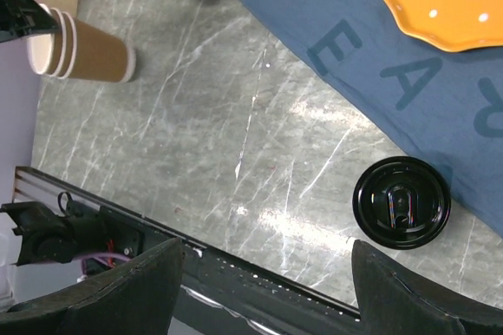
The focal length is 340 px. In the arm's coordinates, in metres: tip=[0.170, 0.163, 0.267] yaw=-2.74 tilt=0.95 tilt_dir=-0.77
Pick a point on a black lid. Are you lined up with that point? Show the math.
Black lid: pixel (401, 199)
Where the gripper would land if lowered straight down: (381, 218)
Offset right in the image ≈ 0.020 m
Offset up in the image ≈ 0.020 m
Image right, in the arm's axes = (cos(yaw), sin(yaw)) = (cos(-2.74), sin(-2.74)) = (-0.920, -0.391)
Image up, in the arm's axes = (-sin(yaw), cos(yaw)) = (0.391, -0.920)
Move = offset right · image right + offset up · image up = 0.020 · (-0.920, -0.391) + 0.020 · (0.391, -0.920) = (-0.011, -0.026) m
Target = tip + move = (0.170, 0.163) + (-0.011, -0.026) = (0.159, 0.137) m
Distance to move = √((-0.011)² + (-0.026)²) = 0.028 m
Lined up (within 0.02 m)? 0.028 ≥ 0.02, so no
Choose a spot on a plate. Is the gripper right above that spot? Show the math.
Plate: pixel (454, 25)
Where the gripper would land if lowered straight down: (381, 218)
Offset right in the image ≈ 0.064 m
Offset up in the image ≈ 0.189 m
Image right, in the arm's axes = (cos(yaw), sin(yaw)) = (cos(-2.74), sin(-2.74)) = (-0.920, -0.391)
Image up, in the arm's axes = (-sin(yaw), cos(yaw)) = (0.391, -0.920)
Move = offset right · image right + offset up · image up = 0.064 · (-0.920, -0.391) + 0.189 · (0.391, -0.920) = (0.015, -0.199) m
Target = tip + move = (0.170, 0.163) + (0.015, -0.199) = (0.185, -0.036) m
Distance to move = √(0.015² + (-0.199)²) = 0.200 m
Lined up (within 0.02 m)? 0.200 ≥ 0.02, so no
